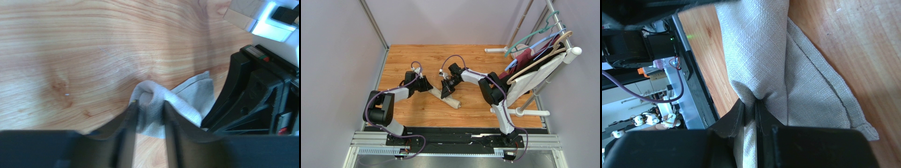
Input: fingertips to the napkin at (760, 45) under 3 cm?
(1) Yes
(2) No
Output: 2
